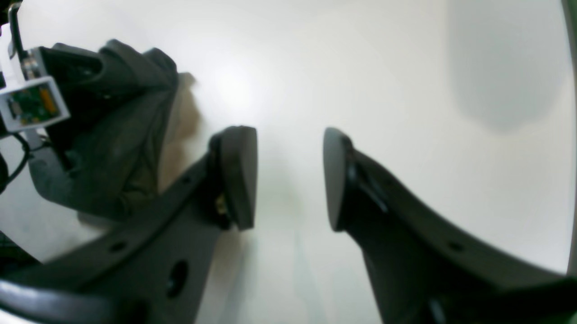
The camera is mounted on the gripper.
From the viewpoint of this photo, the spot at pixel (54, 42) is 411 mm away.
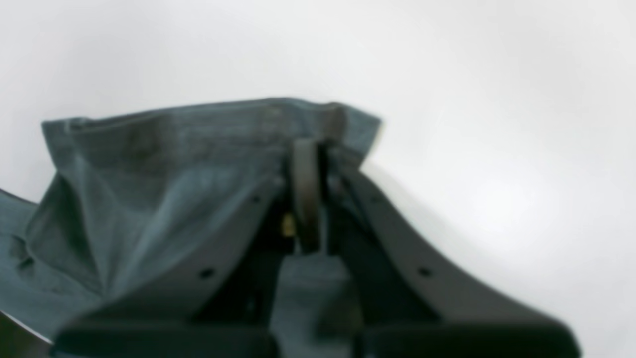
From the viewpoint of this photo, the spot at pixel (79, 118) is 124 mm away.
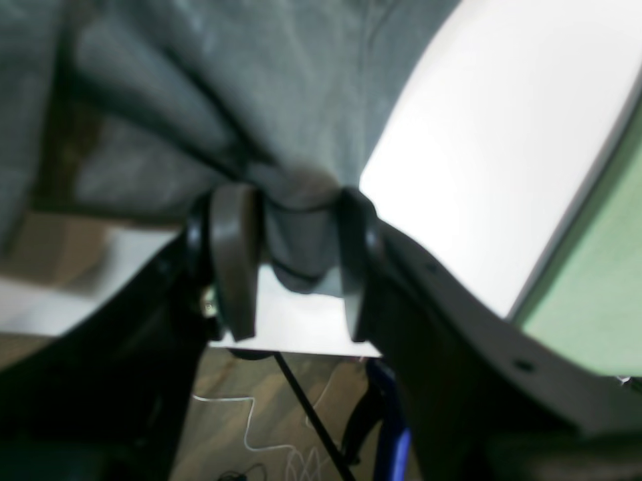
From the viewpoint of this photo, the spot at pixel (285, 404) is 1129 mm away.
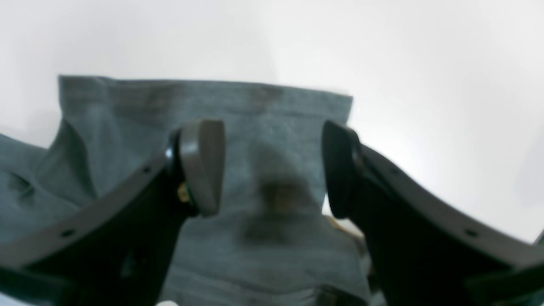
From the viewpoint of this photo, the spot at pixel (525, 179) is 175 mm away.
